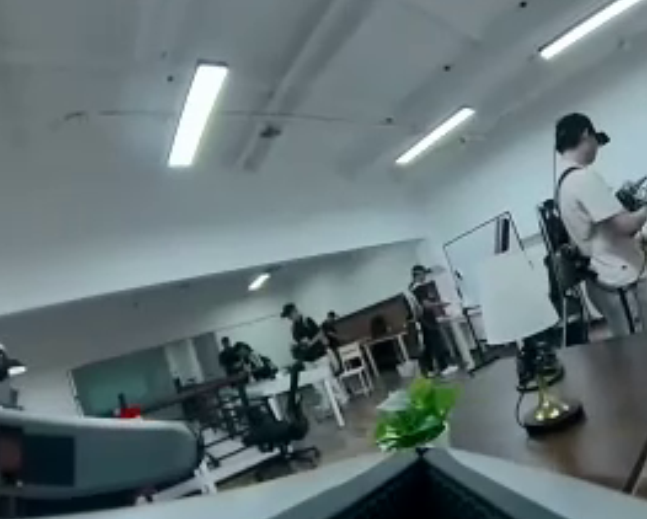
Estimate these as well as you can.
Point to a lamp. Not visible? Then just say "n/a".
(547, 409)

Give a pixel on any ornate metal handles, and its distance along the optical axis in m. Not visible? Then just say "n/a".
n/a

